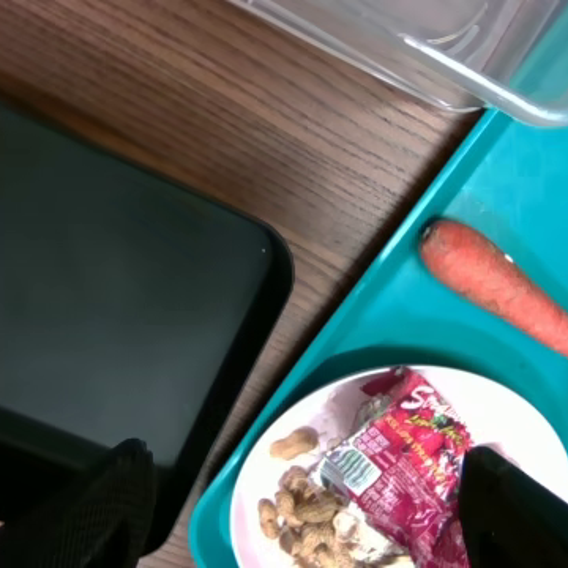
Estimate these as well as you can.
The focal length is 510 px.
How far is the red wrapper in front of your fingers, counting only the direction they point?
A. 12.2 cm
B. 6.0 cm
A.
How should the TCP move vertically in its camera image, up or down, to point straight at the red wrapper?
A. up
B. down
B.
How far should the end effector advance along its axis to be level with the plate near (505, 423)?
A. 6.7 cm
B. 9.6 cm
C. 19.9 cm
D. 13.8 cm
D.
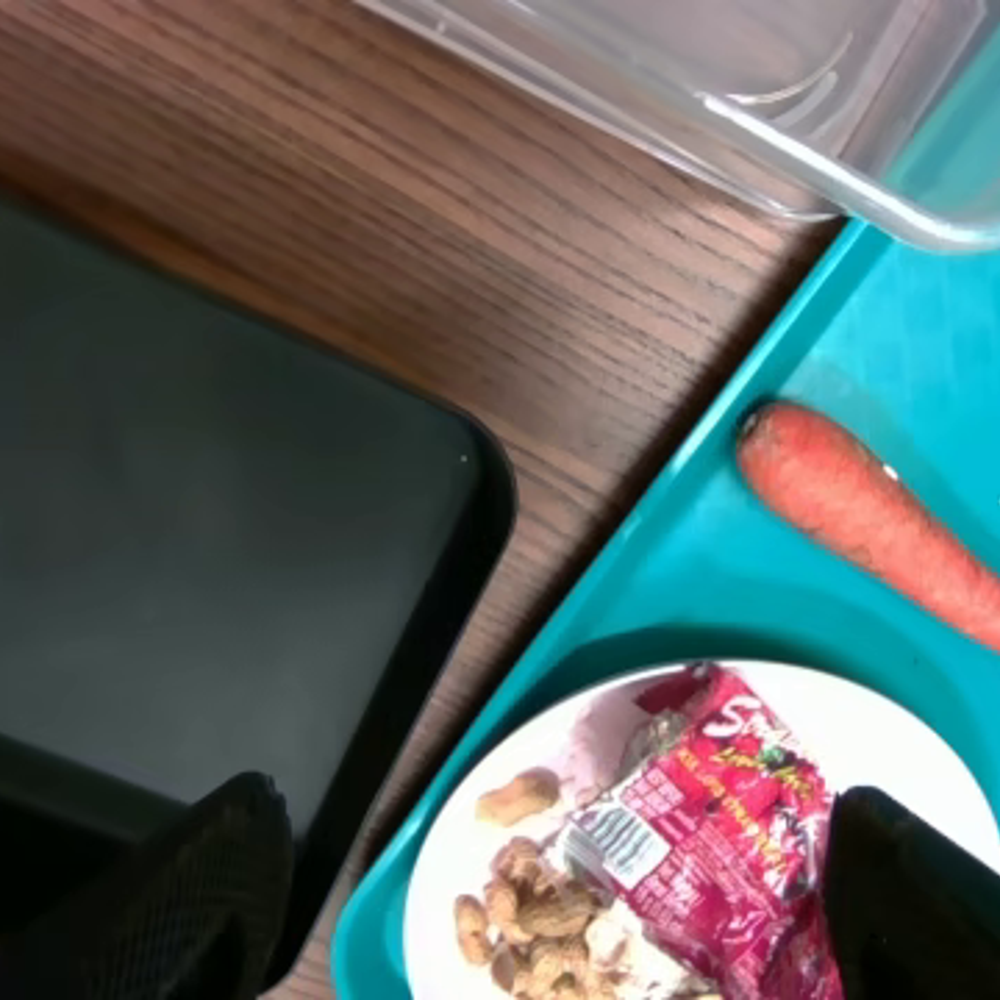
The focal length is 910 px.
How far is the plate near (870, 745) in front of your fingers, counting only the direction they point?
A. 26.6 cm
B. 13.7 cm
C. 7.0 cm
B.
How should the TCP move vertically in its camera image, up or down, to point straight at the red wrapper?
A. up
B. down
B.
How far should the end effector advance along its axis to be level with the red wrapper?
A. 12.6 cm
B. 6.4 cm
A.
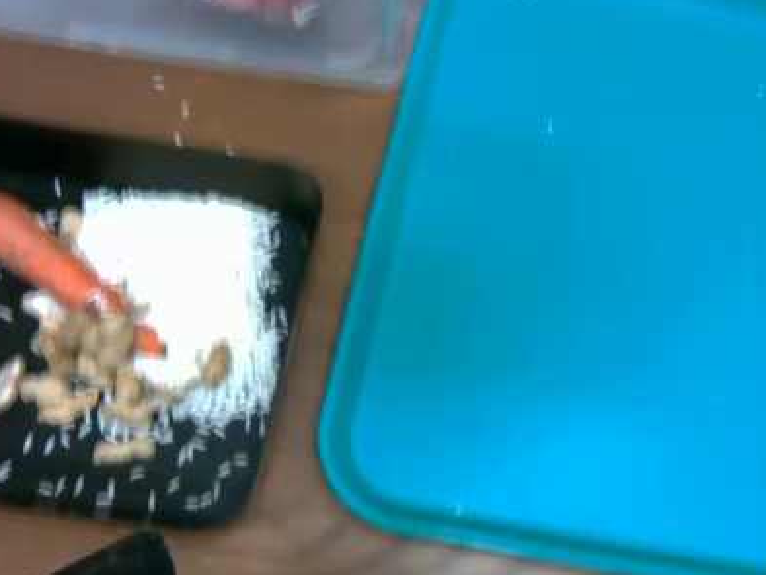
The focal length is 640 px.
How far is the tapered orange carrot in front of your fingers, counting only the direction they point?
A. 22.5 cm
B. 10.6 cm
A.
